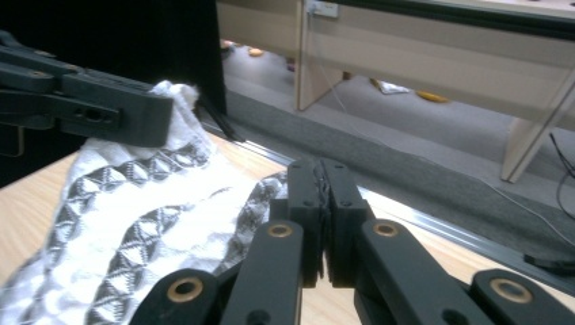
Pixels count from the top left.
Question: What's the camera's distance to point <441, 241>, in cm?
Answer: 40.1 cm

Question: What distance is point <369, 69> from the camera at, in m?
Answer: 1.491 m

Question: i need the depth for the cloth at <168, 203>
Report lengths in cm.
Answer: 14.3 cm

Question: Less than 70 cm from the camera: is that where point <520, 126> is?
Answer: nope

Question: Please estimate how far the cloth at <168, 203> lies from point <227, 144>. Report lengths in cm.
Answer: 43.1 cm

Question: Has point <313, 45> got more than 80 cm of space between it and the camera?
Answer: yep

